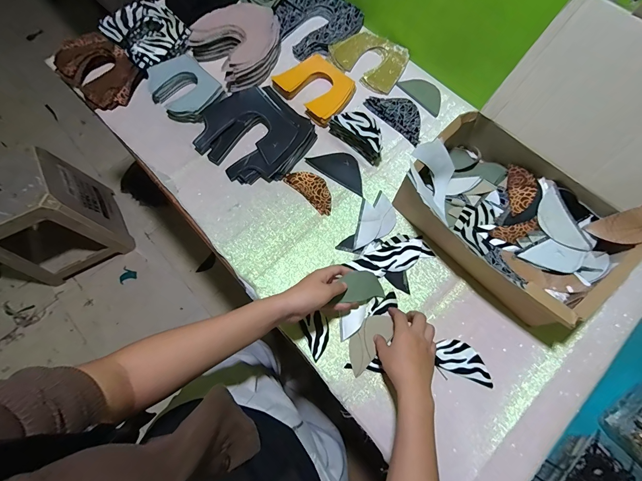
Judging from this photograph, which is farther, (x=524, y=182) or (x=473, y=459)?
(x=524, y=182)

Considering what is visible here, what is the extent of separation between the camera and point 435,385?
487 millimetres

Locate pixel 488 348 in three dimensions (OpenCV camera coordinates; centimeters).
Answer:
(27.3, 17.6, 50.7)

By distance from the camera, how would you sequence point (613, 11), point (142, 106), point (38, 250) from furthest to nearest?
1. point (38, 250)
2. point (142, 106)
3. point (613, 11)

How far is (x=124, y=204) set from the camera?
1.36 meters

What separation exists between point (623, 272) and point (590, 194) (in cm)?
12.6

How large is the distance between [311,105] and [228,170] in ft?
0.70

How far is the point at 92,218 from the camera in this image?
112.7 cm

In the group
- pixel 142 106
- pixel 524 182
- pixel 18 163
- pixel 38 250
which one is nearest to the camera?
pixel 524 182

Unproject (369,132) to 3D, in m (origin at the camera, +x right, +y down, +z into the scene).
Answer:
(0.093, -0.205, 0.589)

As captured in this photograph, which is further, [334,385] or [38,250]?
[38,250]

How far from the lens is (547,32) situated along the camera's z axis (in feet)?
1.48

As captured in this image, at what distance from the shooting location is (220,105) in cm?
64.8

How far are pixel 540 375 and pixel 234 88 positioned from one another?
764 millimetres

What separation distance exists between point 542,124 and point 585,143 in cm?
6.9

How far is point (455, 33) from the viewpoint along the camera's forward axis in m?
0.60

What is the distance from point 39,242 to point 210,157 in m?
1.11

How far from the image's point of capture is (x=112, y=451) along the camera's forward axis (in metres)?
0.22

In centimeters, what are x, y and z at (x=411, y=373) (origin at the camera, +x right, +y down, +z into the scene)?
(11.9, 17.4, 41.0)

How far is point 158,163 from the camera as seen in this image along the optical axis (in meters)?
0.62

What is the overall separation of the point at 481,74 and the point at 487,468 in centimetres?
66.8

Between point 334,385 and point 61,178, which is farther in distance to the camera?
point 61,178

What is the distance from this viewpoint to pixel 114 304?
1.23 meters
